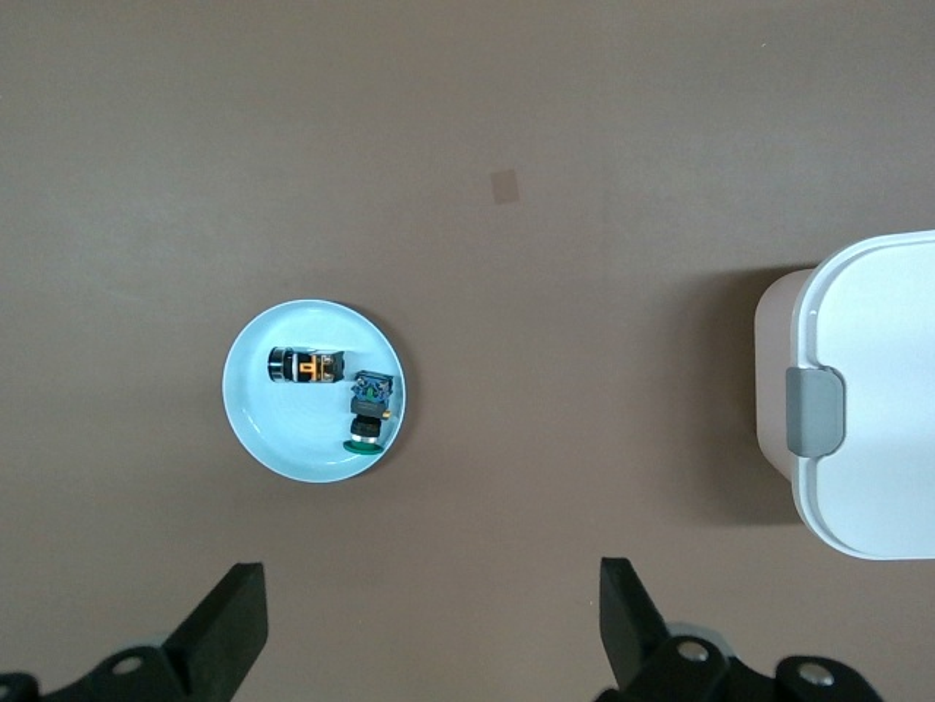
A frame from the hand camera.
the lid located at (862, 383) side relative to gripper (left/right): Right
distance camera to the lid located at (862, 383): 39.4 cm
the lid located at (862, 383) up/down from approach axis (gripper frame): 2.3 cm up
